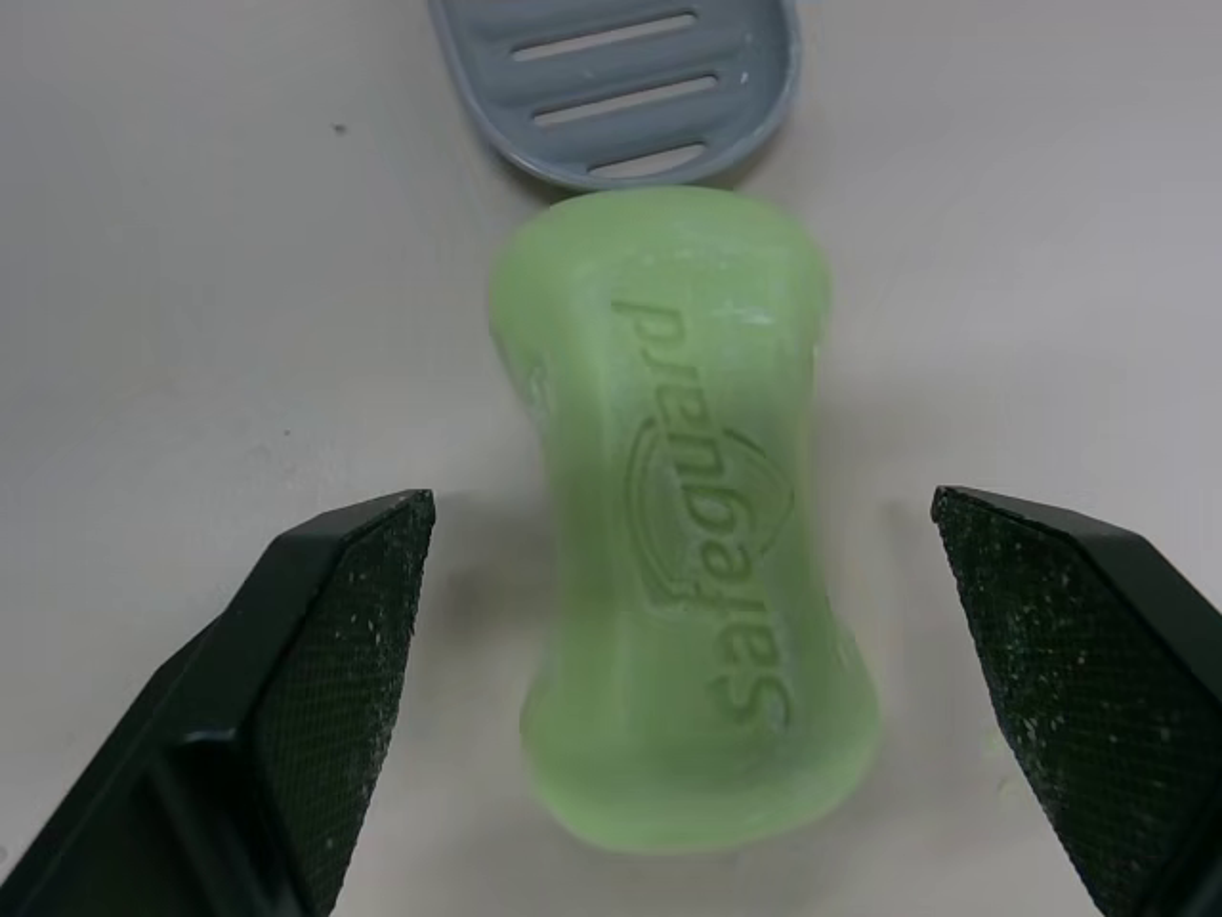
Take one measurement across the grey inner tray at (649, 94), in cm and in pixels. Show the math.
Real size ≈ 5.6 cm
Opposite edges: (463, 94), (793, 94)
Size in the image = 793 − 463 = 330 px
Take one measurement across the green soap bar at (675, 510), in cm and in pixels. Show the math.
Real size ≈ 8.6 cm
Opposite edges: (640, 189), (713, 846)
Size in the image = √((713 − 640)² + (846 − 189)²) = 661 px
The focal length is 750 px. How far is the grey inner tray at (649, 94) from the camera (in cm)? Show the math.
Depth = focal length × real size / size in the image = 750 × 5.6 / 330 = 12.7 cm
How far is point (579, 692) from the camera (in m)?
0.091
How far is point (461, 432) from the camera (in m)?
0.115
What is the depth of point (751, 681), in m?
0.090
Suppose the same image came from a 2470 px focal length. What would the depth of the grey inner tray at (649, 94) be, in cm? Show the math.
Depth = focal length × real size / size in the image = 2470 × 5.6 / 330 = 41.9 cm
